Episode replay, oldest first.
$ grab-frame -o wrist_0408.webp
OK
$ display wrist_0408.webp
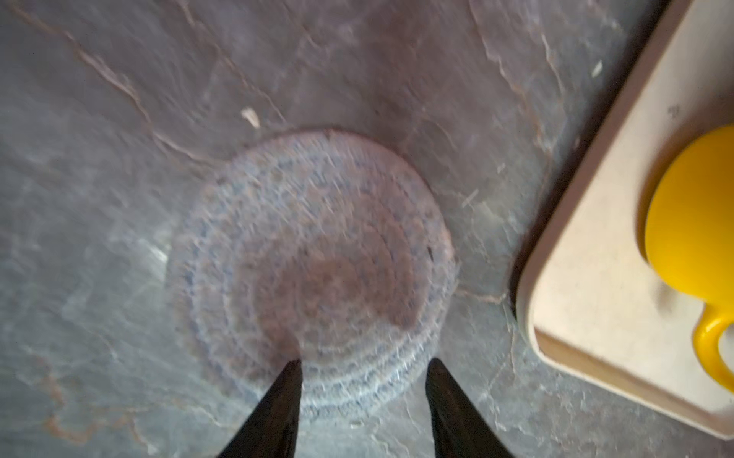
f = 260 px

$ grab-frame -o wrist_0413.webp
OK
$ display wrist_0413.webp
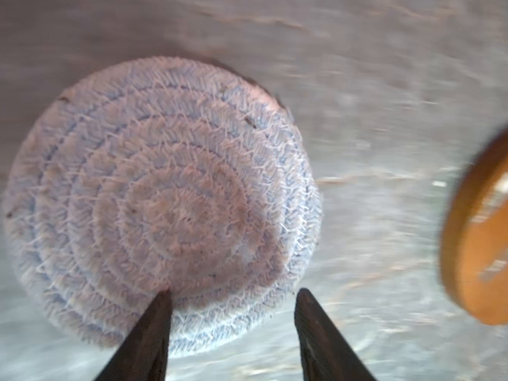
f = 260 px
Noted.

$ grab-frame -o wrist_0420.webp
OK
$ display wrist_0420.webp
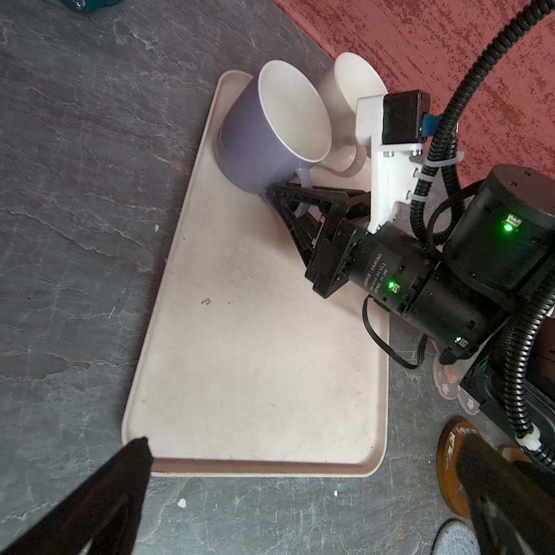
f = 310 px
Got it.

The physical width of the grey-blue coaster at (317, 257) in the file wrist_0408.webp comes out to 4.4 in.
